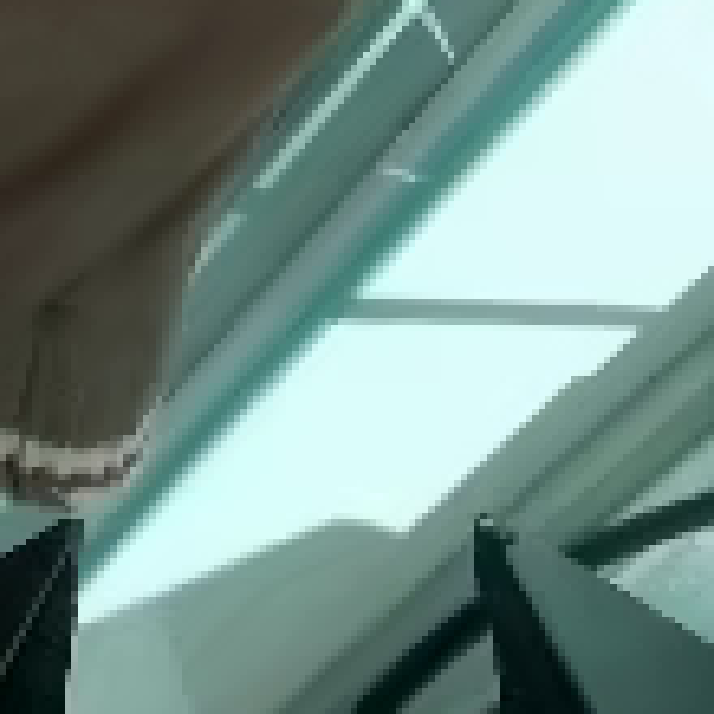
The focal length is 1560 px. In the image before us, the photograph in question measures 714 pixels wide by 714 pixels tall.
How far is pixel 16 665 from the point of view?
0.128m

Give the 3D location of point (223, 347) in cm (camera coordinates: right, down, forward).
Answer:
(-1.7, -0.1, 19.7)

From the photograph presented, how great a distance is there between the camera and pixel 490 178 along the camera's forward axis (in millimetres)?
184

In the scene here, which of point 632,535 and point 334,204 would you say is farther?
point 632,535

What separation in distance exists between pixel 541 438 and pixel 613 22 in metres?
0.074

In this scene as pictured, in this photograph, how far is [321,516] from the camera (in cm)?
22.9

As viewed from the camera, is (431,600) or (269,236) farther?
(431,600)

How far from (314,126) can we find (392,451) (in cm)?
6.3

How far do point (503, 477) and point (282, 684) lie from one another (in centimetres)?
5.8

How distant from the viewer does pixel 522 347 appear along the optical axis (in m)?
0.209

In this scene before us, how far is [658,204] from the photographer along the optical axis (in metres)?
0.194

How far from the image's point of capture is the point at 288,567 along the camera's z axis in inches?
9.32

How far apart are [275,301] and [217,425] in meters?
0.024

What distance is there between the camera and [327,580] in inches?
9.54

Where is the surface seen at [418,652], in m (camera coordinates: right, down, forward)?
(0.010, 0.050, 0.265)

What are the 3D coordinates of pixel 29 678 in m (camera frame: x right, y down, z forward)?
(-0.028, 0.028, 0.133)

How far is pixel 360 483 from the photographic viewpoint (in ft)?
0.738

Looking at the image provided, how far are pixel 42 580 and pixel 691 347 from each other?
110 mm

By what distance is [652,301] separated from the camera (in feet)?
0.685
